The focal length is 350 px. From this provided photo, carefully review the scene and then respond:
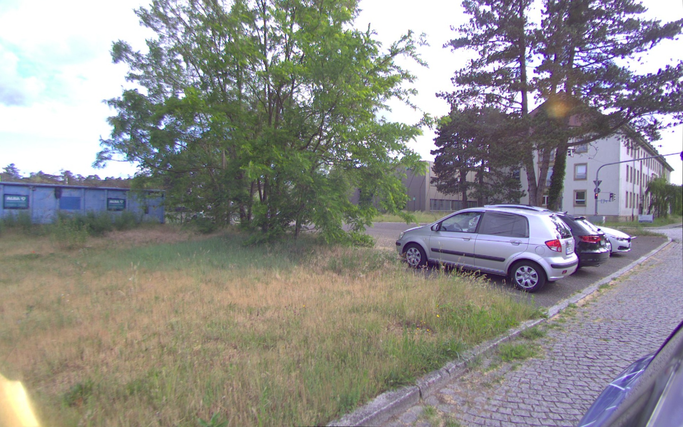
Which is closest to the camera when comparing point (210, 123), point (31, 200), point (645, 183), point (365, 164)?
point (210, 123)

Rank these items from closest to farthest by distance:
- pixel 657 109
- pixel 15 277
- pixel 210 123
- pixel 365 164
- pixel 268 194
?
pixel 15 277
pixel 210 123
pixel 365 164
pixel 268 194
pixel 657 109

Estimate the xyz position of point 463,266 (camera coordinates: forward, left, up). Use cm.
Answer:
(763, -274, -119)

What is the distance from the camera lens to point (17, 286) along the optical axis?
18.7 ft

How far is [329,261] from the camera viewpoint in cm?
774

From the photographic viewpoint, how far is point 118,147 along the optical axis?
11.9 m

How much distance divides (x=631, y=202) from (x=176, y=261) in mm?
59572

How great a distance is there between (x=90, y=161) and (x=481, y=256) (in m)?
11.0

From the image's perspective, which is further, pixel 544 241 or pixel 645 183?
pixel 645 183

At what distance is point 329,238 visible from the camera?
30.4 feet

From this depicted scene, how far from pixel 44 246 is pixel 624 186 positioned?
56758mm

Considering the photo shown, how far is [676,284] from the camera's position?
24.1 feet

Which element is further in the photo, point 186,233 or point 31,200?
point 31,200

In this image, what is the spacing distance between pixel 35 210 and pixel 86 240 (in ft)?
12.7

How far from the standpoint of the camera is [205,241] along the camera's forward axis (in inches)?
367

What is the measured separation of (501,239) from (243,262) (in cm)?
523

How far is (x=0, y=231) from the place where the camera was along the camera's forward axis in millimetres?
10525

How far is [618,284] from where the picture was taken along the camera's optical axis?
755cm

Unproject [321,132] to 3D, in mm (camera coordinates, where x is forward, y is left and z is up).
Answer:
(9316, 401, 1947)

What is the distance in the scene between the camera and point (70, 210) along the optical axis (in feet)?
43.7

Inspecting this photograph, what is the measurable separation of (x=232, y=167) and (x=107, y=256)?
3.82 m

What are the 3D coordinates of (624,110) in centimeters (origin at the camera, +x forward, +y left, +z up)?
(1962, -1601, 527)

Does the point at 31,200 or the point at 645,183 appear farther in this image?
the point at 645,183
